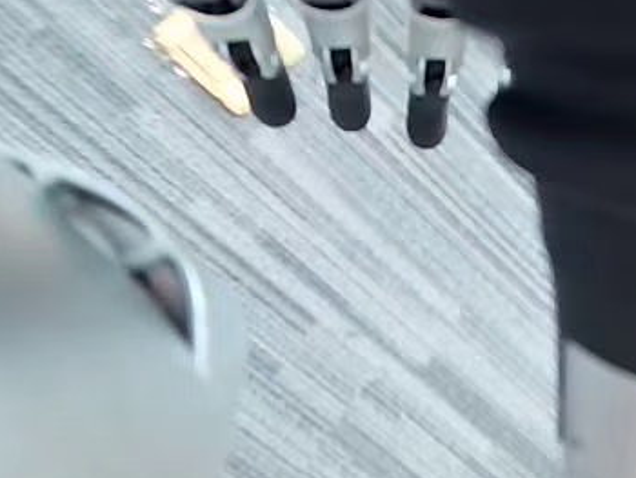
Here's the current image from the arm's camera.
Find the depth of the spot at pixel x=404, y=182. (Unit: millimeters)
Approx. 587 millimeters.
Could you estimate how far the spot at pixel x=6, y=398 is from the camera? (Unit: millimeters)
Approx. 105 millimeters.
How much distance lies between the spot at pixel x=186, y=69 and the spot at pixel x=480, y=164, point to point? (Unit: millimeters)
Approx. 324 millimeters.
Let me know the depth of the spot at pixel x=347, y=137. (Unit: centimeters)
Approx. 57.5 centimeters.
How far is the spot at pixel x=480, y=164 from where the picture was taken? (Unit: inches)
Approx. 24.1 inches.
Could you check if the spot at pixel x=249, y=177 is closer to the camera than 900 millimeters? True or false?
True.
